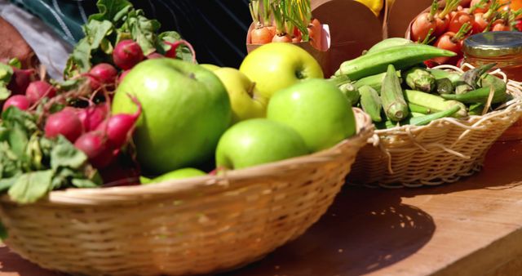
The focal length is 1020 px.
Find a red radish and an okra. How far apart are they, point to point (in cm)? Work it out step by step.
Red radish: pixel (120, 126), depth ≈ 73.2 cm
Okra: pixel (390, 58), depth ≈ 104.1 cm
Gap across the image ≈ 24.5 cm
Depth gap = 104.1 - 73.2 = 30.9 cm
Distance = √(gap across the image² + depth gap²) = √(24.5² + 30.9²) = 39.4 cm
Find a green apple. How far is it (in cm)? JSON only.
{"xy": [174, 113], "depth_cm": 75.3}
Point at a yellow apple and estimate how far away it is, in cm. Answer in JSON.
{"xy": [279, 67], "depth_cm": 88.8}
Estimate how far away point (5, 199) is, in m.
0.710
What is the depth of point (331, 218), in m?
0.892
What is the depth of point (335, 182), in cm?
77.7
